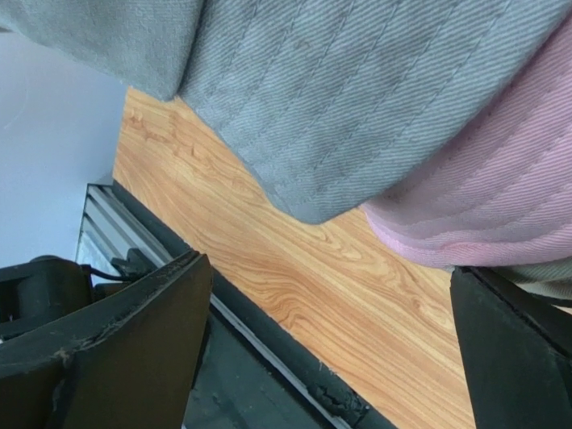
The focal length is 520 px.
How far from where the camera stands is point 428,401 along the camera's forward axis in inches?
11.29

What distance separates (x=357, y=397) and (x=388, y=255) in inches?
4.12

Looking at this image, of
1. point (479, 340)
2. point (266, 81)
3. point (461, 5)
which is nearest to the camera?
point (461, 5)

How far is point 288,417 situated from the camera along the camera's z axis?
0.390 m

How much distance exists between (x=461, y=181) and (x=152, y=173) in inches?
21.70

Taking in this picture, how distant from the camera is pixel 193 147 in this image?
534 millimetres

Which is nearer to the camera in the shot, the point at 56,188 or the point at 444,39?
the point at 444,39

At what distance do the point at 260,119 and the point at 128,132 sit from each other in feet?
2.024

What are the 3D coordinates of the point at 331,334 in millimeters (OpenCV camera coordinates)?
(32, 82, 355)

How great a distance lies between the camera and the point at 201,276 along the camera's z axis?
0.150 m

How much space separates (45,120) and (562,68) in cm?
75.2

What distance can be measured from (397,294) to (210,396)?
246 mm

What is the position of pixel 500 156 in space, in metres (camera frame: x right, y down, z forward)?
(0.038, -0.010, 0.089)

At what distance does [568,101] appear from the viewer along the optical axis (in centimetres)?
7.8

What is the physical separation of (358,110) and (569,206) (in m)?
0.041

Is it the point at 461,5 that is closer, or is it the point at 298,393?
the point at 461,5

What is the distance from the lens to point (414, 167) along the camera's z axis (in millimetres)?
95

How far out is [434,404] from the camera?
0.931 ft

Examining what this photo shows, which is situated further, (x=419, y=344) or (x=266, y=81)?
(x=419, y=344)

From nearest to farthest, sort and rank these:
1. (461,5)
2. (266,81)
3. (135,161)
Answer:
1. (461,5)
2. (266,81)
3. (135,161)

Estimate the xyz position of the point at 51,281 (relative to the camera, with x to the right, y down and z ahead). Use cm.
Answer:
(-20.4, 5.9, 47.1)

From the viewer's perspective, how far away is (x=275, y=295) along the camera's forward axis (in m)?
0.408

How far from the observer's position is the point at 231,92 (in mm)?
103
